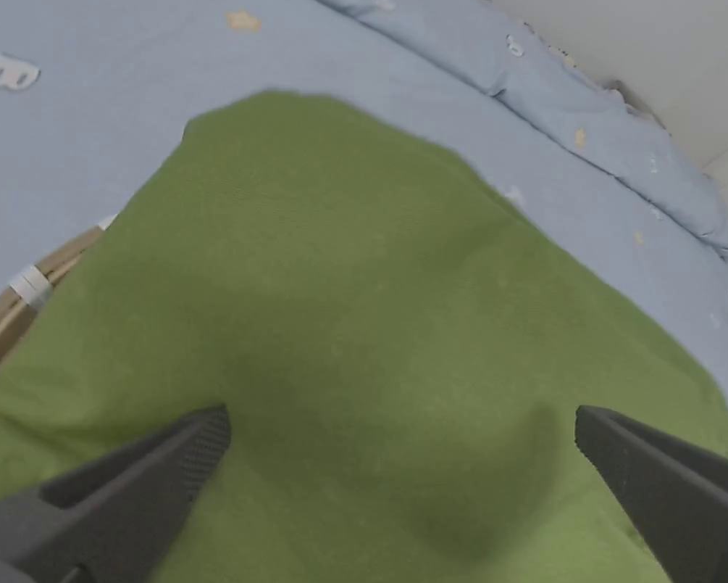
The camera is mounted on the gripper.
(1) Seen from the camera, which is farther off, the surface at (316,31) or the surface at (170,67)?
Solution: surface at (316,31)
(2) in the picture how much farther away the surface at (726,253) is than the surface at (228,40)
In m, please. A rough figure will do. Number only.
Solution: 0.53
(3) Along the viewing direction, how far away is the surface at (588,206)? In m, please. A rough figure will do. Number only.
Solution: 0.44
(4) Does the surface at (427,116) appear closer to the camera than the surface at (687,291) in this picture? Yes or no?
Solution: Yes.
